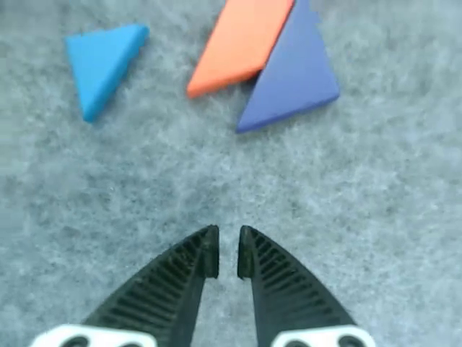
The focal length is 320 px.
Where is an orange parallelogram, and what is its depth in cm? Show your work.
Location: (242, 39)
Opposite edges: (211, 34), (266, 60)
Size in the image = sqrt((266 - 211)**2 + (60 - 34)**2) = 61 px
Real size ~ 2.5 cm
Depth = focal length * real size / size in the image = 320 * 2.5 / 61 = 13.1 cm
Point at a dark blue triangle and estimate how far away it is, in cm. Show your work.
Location: (297, 82)
Opposite edges: (267, 63), (337, 97)
Size in the image = sqrt((337 - 267)**2 + (97 - 63)**2) = 78 px
Real size ~ 3.2 cm
Depth = focal length * real size / size in the image = 320 * 3.2 / 78 = 13.1 cm
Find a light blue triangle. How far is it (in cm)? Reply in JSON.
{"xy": [102, 54], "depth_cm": 13.5}
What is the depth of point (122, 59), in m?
0.136
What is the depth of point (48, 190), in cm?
14.1
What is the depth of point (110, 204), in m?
0.141
